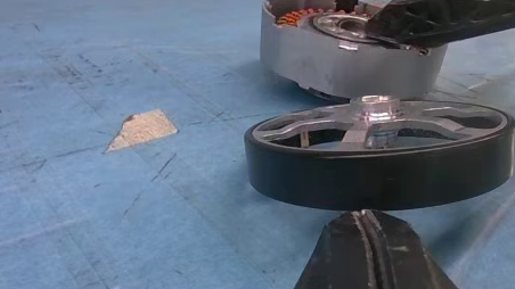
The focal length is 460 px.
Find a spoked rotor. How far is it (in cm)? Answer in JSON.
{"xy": [381, 153], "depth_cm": 10.9}
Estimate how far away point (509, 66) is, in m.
0.29
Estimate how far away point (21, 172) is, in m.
0.15
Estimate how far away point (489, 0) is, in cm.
17.1
